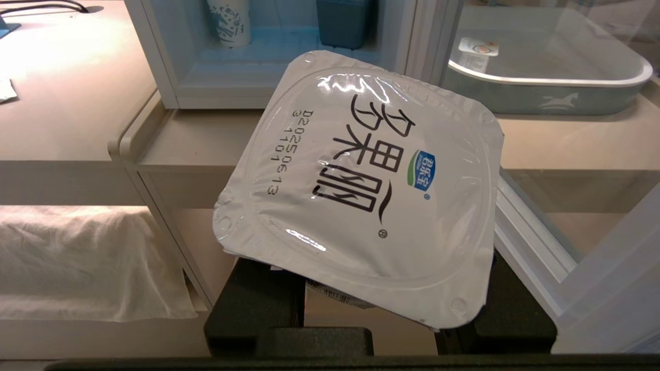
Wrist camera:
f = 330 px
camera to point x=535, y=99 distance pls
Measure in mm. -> 527
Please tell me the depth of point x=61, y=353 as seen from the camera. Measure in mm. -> 1019
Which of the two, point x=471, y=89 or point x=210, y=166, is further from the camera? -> point x=471, y=89
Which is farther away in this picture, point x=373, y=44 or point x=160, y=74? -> point x=373, y=44
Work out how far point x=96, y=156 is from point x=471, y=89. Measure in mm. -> 568
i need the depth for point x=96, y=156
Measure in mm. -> 460
